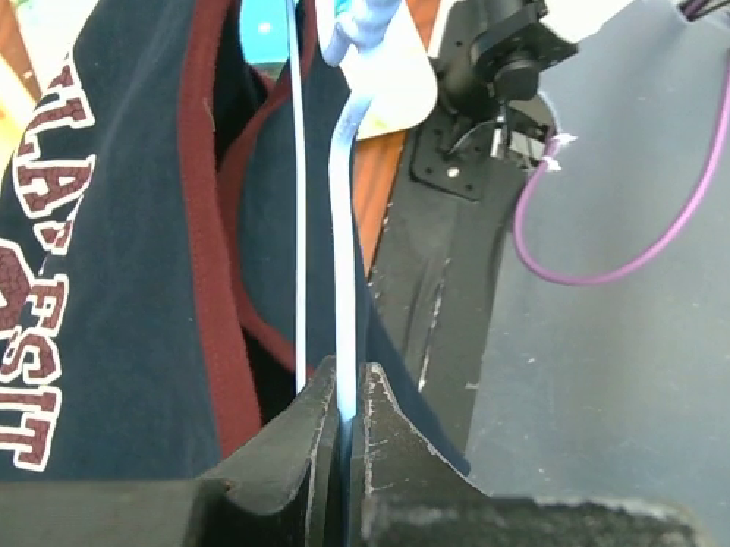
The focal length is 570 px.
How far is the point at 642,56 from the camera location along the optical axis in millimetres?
627

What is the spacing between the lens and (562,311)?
511mm

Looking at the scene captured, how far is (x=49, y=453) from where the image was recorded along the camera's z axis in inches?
10.95

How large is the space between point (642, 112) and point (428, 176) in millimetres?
284

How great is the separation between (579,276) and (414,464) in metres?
0.49

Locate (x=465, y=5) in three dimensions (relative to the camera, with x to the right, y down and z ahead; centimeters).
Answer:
(7.5, -20.0, 42.2)

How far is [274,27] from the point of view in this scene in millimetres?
471

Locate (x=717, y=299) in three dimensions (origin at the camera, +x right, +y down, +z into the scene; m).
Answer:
(0.366, 0.027, 0.576)

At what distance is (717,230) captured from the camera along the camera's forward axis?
59.9 centimetres

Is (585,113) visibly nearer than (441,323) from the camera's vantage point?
No

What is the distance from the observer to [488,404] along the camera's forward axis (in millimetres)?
468

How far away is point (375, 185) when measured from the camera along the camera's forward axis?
48.8 centimetres

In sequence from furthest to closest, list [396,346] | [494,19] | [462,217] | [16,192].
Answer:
[462,217], [396,346], [494,19], [16,192]

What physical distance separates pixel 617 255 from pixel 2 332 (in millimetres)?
504

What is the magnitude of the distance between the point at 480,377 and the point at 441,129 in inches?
8.65

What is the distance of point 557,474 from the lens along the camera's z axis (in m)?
0.47

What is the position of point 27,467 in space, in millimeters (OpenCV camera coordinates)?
(-166, 95, 283)

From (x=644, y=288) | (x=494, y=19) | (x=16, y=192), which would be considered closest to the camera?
(x=16, y=192)

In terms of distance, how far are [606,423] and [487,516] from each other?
52.3 centimetres

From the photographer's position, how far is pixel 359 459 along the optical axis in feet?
0.28

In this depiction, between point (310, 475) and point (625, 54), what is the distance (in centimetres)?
67.3

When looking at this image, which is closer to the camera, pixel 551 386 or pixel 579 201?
pixel 551 386

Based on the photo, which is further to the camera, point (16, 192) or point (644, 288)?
point (644, 288)
